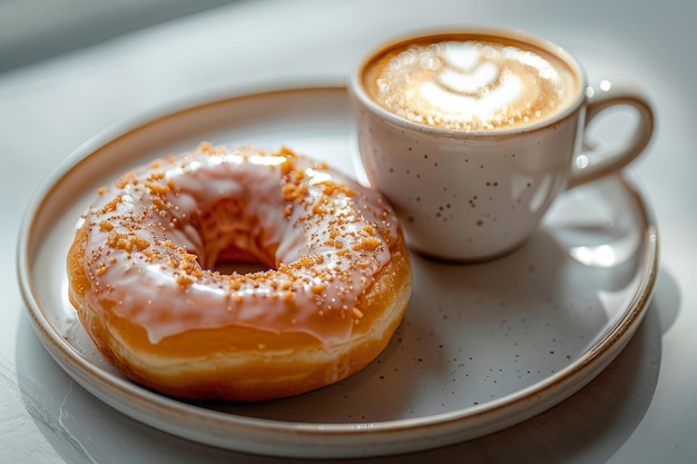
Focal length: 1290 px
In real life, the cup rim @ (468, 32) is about 0.079 m long.
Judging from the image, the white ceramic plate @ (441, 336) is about 0.187 m long.
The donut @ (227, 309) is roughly 0.096 m across.
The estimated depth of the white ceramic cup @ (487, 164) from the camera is 0.392 m.
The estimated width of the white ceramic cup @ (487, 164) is 0.089 m.
